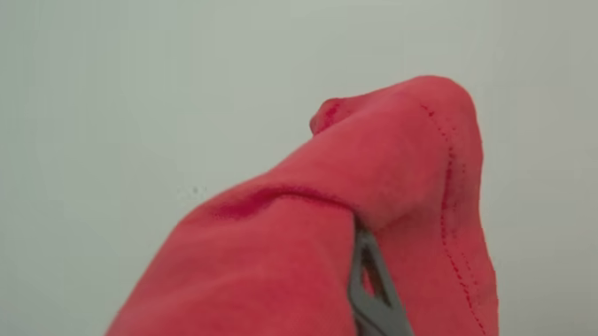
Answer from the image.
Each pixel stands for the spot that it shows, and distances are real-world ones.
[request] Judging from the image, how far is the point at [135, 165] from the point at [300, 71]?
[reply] 10.7 inches
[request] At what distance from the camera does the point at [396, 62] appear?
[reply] 26.2 inches
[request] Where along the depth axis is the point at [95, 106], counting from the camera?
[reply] 24.6 inches
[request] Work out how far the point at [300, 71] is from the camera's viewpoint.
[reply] 25.7 inches
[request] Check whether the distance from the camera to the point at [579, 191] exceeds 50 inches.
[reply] No
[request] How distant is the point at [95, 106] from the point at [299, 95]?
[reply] 10.9 inches
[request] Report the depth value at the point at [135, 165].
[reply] 25.0 inches
